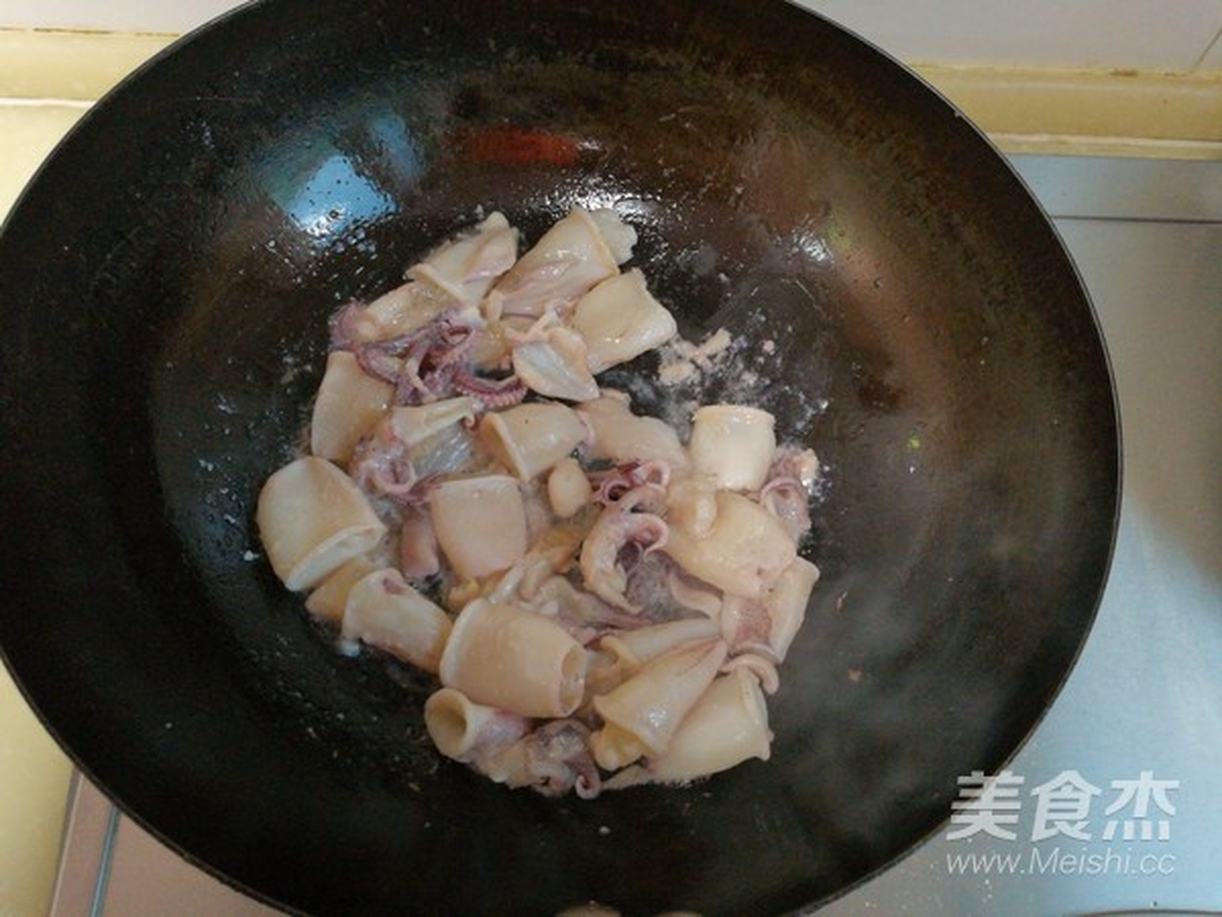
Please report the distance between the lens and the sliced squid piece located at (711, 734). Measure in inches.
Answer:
19.8
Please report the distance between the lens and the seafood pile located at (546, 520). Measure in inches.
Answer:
21.7
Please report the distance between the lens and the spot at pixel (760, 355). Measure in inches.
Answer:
22.4
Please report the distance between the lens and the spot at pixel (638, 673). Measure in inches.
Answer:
20.2
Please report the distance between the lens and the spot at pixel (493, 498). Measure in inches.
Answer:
21.1
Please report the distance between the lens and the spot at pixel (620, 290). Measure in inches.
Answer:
22.2
